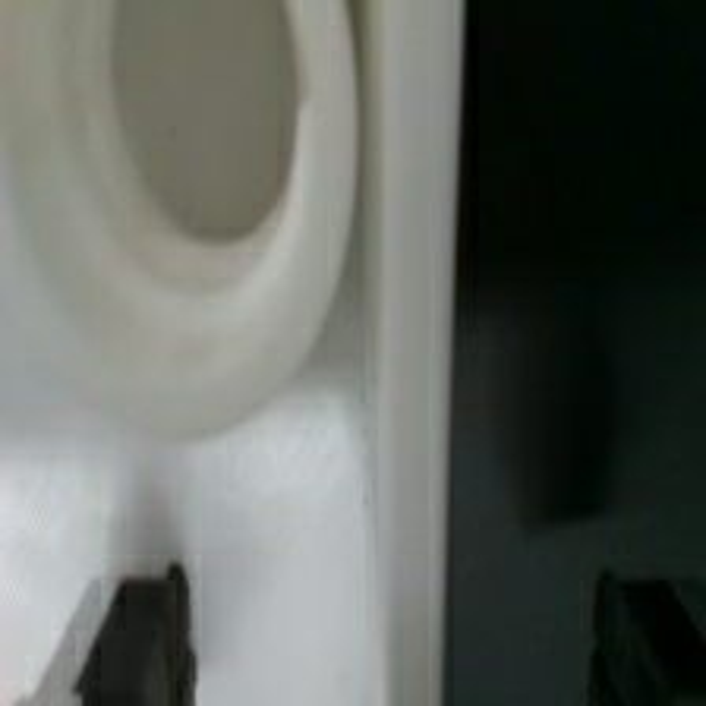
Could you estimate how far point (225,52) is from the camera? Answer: 8.0 centimeters
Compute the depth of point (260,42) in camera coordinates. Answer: 8.0 centimeters
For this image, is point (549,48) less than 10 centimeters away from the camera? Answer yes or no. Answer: yes
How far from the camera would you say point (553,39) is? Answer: 8.2 centimeters
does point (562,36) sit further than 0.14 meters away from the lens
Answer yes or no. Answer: no
